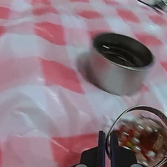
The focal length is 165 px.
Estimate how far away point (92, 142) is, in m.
0.169
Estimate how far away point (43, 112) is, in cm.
15.5
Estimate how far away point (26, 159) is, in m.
0.130
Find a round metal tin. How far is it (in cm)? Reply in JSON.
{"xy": [119, 68], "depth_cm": 20.3}
